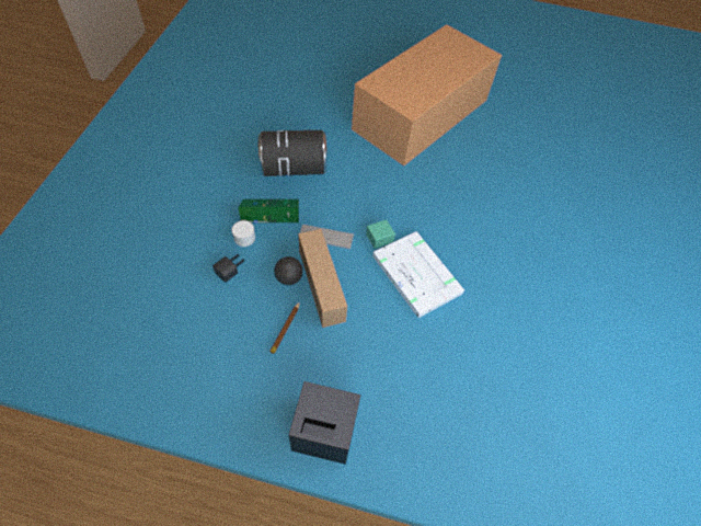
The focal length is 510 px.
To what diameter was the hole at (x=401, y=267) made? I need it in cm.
1.5
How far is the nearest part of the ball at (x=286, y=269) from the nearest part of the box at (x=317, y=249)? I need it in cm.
0.5
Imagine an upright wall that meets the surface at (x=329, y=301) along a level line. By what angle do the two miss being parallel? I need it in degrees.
90
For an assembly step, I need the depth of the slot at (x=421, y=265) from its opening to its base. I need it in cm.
0.4
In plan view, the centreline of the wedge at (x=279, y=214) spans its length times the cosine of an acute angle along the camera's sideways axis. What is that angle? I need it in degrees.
3
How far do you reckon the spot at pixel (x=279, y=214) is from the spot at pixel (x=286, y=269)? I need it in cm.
11.7
